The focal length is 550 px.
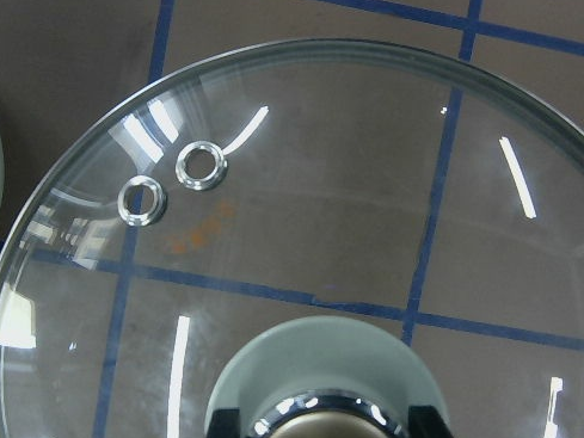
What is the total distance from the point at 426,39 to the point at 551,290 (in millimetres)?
214

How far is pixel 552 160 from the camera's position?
0.674 feet

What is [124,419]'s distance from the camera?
230mm

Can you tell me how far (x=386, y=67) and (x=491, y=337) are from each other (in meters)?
0.31

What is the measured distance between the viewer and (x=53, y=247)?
208 mm

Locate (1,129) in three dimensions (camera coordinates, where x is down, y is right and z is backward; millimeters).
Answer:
(-69, -224, -424)

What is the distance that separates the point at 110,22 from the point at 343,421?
385mm

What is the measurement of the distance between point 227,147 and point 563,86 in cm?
34.0

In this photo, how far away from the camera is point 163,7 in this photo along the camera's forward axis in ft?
1.39

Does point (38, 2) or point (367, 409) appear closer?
point (367, 409)

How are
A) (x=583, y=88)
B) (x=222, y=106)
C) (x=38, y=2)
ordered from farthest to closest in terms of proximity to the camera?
(x=583, y=88), (x=38, y=2), (x=222, y=106)

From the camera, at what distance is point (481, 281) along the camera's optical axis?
0.46 m

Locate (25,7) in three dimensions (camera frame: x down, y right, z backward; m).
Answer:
(-0.160, -0.201, -0.417)

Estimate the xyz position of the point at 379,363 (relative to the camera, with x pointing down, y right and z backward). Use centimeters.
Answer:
(4.0, 2.4, -15.0)

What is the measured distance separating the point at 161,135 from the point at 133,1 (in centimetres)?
25.2

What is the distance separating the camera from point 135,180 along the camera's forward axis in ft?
0.73

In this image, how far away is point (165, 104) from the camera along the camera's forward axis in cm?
21.1

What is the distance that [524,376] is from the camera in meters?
0.41

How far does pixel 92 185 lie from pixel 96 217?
14mm

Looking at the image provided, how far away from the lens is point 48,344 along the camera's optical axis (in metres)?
0.21

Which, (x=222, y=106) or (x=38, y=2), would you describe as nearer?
(x=222, y=106)

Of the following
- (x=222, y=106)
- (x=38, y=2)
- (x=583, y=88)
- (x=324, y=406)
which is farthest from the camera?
(x=583, y=88)

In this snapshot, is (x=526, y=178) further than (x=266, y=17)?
No
